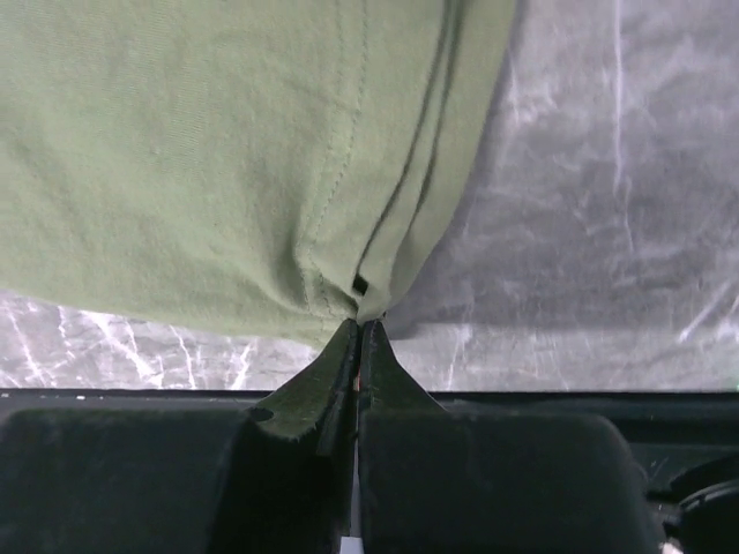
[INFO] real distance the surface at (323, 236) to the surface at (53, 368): 0.173 m
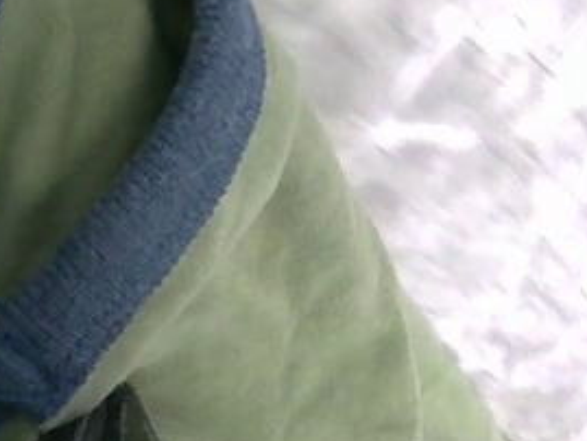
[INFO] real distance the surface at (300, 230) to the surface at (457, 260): 0.056 m
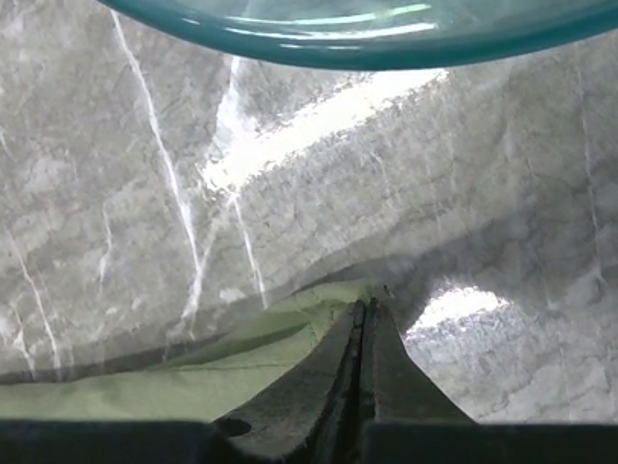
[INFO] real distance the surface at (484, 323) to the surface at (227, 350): 0.086 m
